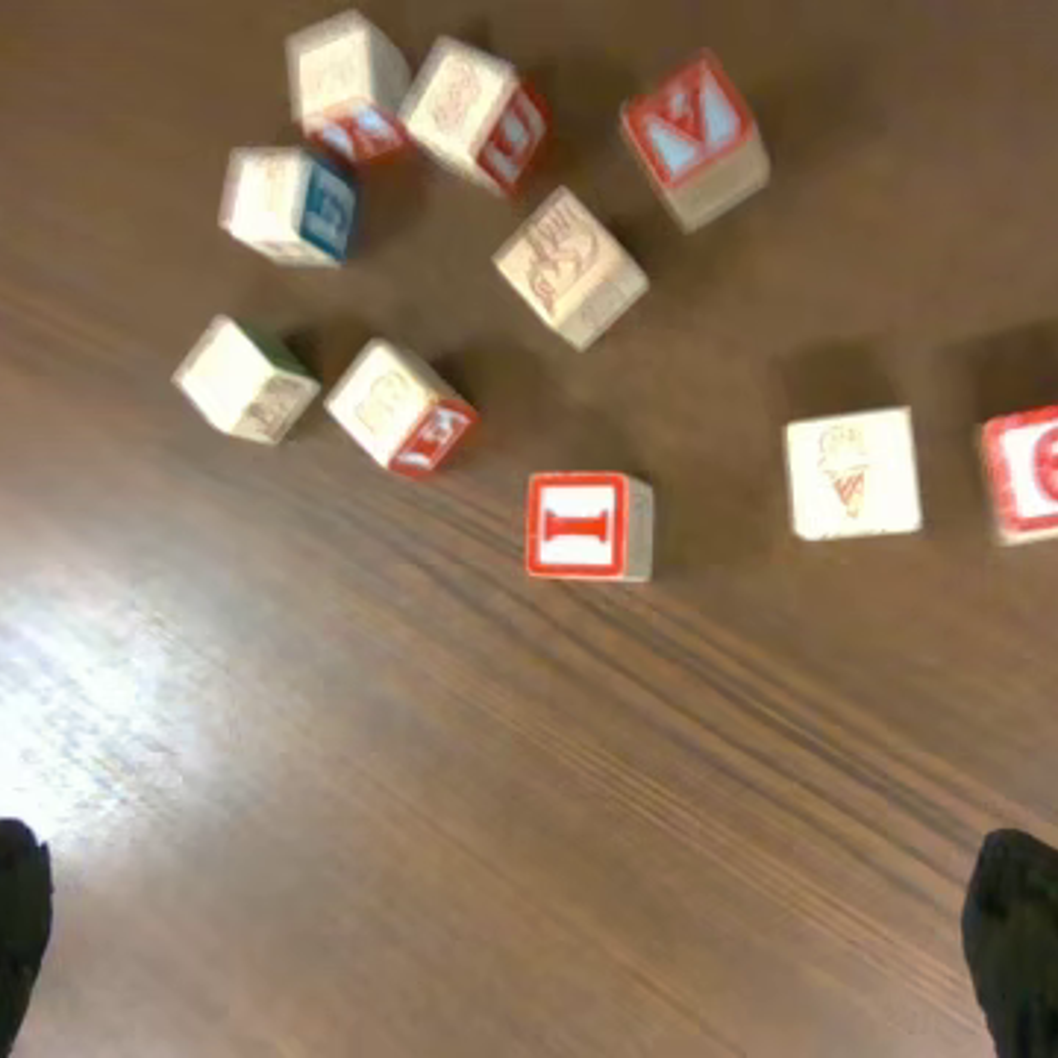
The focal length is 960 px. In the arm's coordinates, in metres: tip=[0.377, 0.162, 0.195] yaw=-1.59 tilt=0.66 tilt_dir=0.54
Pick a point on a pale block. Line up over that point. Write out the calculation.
Pale block: at (565, 265)
Where the gripper would land: (770, 722)
Error right in the picture ≈ -0.052 m
Error up in the picture ≈ 0.134 m
Picture right, in the arm's axes = (cos(yaw), sin(yaw)) = (cos(-1.59), sin(-1.59)) = (-0.019, -1.000)
Picture up, in the arm's axes = (-sin(yaw), cos(yaw)) = (1.000, -0.019)
Move = error right × picture right + error up × picture up = -0.052 × (-0.019, -1.000) + 0.134 × (1.000, -0.019) = (0.135, 0.049) m
Goal = tip + move = (0.377, 0.162) + (0.135, 0.049) = (0.512, 0.211) m
Length of the move = √(0.135² + 0.049²) = 0.144 m
Lined up before moving (within 0.02 m)? 0.144 ≥ 0.02, so no
